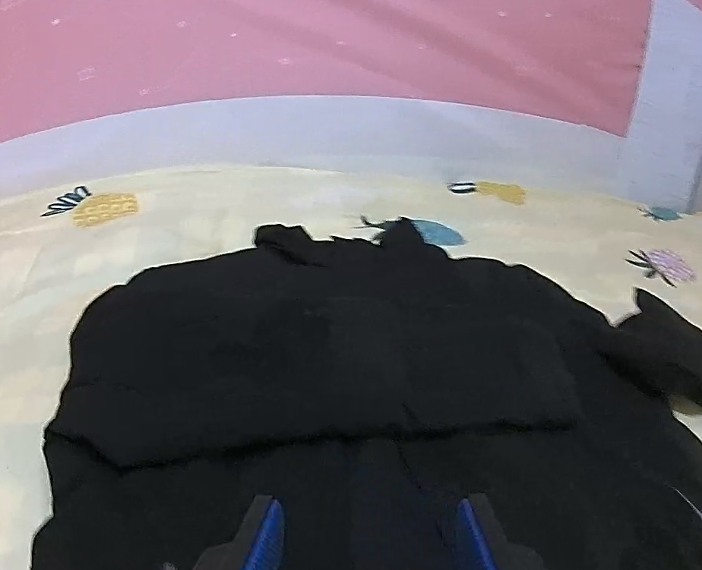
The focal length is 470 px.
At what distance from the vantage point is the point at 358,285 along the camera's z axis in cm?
46.6

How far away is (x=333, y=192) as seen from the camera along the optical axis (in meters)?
0.796

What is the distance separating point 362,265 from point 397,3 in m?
0.582

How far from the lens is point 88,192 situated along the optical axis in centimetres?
73.3

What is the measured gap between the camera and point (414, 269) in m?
0.499

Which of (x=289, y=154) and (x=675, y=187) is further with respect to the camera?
(x=675, y=187)

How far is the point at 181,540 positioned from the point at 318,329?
18.1 cm

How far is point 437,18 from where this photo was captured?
785 millimetres

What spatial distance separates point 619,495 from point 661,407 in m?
0.150

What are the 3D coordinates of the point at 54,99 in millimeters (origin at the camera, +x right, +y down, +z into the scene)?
(-536, -374, 692)

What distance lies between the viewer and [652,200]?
1.055 m

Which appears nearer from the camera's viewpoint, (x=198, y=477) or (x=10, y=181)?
(x=198, y=477)

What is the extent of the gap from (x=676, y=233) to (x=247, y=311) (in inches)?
39.42

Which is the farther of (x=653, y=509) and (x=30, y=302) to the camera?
(x=30, y=302)

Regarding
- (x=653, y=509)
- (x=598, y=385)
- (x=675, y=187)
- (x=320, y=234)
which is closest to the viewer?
(x=653, y=509)

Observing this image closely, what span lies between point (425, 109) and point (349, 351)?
2.259ft

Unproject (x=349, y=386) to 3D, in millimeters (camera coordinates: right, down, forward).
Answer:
(-1, 67, 305)

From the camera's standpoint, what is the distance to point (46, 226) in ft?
2.111

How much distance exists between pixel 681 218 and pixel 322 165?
89.4 centimetres

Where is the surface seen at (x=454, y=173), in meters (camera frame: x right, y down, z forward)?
(0.210, -0.238, 0.941)

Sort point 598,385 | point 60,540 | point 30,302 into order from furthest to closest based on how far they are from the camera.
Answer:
point 30,302, point 598,385, point 60,540

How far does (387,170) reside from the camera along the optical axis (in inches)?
35.81

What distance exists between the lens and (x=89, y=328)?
0.345m
